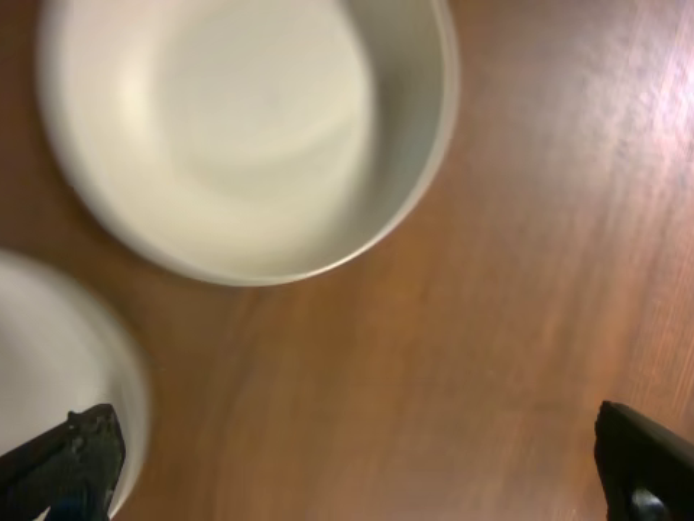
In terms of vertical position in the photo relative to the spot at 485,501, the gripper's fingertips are further up.
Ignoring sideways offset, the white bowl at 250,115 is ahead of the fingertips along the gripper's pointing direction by 22.1 cm.
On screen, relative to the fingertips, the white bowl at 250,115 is higher.
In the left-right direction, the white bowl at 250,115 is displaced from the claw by 6.0 cm to the left.
